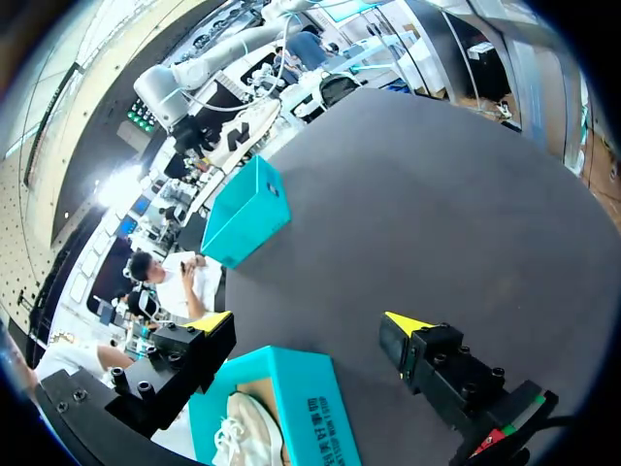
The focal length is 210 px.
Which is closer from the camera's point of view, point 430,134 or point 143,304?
point 430,134

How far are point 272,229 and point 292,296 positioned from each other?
249 mm

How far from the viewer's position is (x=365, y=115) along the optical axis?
0.691 m

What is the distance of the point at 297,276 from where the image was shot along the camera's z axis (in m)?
0.484

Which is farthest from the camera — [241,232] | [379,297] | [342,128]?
[342,128]

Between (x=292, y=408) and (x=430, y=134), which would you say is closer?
(x=292, y=408)

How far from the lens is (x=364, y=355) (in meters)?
0.288

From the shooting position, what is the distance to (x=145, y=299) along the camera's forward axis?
2.832 metres

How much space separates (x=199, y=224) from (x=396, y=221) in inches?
82.91

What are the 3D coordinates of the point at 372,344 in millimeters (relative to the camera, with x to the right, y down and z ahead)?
(104, 173, 292)

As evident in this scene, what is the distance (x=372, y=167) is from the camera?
1.682ft

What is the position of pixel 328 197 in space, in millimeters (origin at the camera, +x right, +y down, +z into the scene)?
(56, -112, 563)

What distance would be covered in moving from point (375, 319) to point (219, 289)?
4.205ft

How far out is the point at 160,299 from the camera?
3.854ft

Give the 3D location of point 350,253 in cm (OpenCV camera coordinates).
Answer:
(8.8, 3.3, 41.8)

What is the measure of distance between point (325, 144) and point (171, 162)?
253.09 inches

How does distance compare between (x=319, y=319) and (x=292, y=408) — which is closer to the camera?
(x=292, y=408)

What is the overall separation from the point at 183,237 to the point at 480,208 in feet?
7.392

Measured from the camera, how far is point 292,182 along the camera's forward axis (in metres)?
0.754

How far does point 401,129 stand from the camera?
1.675 ft

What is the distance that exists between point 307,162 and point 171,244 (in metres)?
5.901

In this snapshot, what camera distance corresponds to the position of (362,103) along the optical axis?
76.9 cm

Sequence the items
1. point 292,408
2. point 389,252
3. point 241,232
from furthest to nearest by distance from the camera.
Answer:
point 241,232 → point 389,252 → point 292,408
